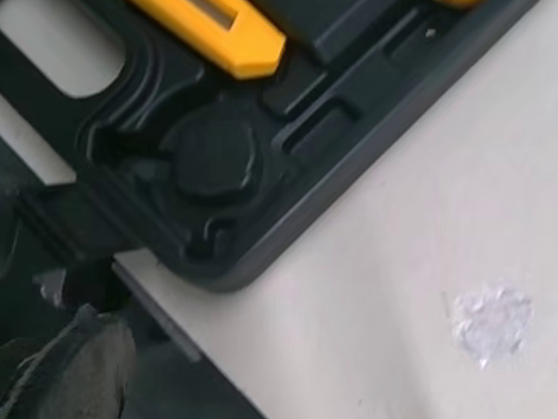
the spot at (170, 50) distance from viewpoint - 8 inches
the spot at (241, 75) distance from viewpoint - 8 inches
the spot at (428, 190) distance from viewpoint - 8 inches
the spot at (552, 323) distance from viewpoint - 7 inches
the spot at (436, 253) distance from viewpoint - 8 inches
the spot at (358, 146) distance from viewpoint - 7 inches
lens-to-spot at (7, 121) distance - 9 inches
spatial distance the spot at (552, 323) to the spot at (170, 50) - 6 inches
